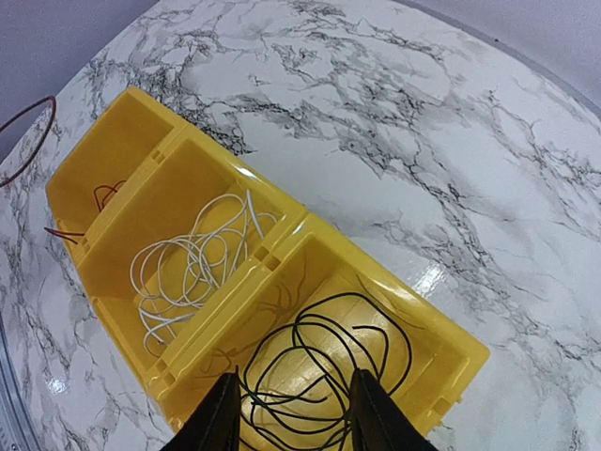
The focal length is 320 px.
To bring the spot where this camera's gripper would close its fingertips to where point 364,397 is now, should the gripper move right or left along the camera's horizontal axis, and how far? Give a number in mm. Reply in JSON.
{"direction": "right", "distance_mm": 19}

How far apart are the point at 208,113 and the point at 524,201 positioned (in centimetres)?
32.3

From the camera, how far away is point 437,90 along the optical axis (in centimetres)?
27.3

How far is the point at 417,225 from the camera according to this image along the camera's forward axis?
9.19 inches

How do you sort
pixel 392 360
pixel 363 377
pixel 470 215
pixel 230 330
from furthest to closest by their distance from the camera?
pixel 470 215 > pixel 392 360 > pixel 230 330 > pixel 363 377

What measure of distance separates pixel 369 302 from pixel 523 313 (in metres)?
0.118

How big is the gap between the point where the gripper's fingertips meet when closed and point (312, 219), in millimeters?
95

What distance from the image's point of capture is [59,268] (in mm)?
323

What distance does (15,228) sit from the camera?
389 mm

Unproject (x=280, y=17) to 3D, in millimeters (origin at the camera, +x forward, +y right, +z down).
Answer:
(380, -17, -279)

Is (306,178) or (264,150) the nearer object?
(306,178)

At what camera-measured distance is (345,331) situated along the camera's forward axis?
21.2 centimetres

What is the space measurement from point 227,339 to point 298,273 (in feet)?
0.180

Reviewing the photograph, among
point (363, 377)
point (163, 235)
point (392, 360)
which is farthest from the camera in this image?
point (163, 235)

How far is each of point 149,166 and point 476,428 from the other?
0.987 feet

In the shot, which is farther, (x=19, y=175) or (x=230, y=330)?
(x=19, y=175)

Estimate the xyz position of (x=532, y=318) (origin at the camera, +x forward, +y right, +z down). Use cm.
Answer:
(18.4, 17.5, 6.9)

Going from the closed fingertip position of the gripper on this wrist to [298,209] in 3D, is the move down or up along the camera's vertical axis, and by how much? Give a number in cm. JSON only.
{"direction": "up", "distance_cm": 5.9}

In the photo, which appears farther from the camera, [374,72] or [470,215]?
[374,72]

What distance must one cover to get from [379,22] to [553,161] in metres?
0.251

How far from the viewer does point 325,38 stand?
0.339 metres

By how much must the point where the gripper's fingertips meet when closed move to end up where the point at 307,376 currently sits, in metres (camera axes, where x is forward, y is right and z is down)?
(0.117, 0.009, 0.055)

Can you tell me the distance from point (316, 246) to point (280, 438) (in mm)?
145

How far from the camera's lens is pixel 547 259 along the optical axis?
19.4 cm

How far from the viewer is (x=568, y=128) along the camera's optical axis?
0.223 meters

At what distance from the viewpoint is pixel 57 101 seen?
0.500 meters

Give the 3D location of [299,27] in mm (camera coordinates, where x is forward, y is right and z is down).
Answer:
(360, 8, -247)
